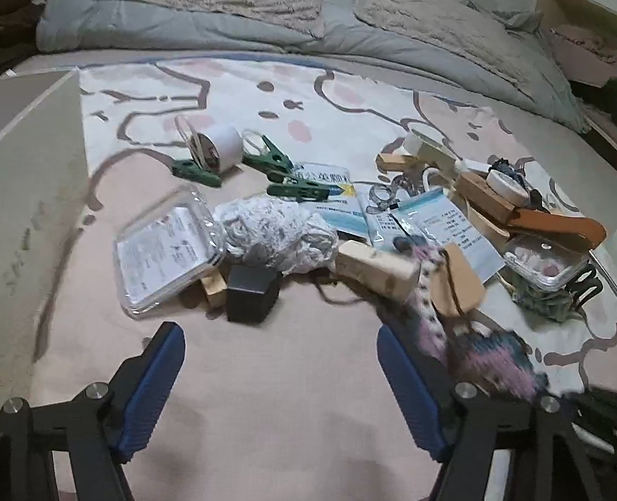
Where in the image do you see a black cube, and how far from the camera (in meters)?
(253, 295), 0.169 meters

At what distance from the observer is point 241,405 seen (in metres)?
0.145

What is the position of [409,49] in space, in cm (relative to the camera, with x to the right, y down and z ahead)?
(29.3, -54.8, 71.7)

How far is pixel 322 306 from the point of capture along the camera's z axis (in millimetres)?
197

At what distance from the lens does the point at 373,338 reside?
18.8 centimetres

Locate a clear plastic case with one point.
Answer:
(168, 254)

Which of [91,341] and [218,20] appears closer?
[91,341]

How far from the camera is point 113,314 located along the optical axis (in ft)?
0.526

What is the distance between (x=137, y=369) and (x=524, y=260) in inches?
11.24

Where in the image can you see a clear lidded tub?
(545, 262)

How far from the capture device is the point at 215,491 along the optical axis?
111mm

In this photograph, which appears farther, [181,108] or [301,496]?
[181,108]

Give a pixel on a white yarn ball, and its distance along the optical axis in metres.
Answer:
[276,233], 0.187 metres

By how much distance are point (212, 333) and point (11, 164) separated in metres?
0.144

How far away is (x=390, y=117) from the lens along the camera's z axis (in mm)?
433

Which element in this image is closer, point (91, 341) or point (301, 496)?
point (301, 496)

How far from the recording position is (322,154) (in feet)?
1.070

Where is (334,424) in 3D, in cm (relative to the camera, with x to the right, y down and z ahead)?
(1.5, 9.0, 14.7)

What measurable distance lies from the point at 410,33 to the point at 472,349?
88.0 cm

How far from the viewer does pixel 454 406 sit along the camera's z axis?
6.9cm

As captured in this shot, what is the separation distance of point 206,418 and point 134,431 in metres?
0.088
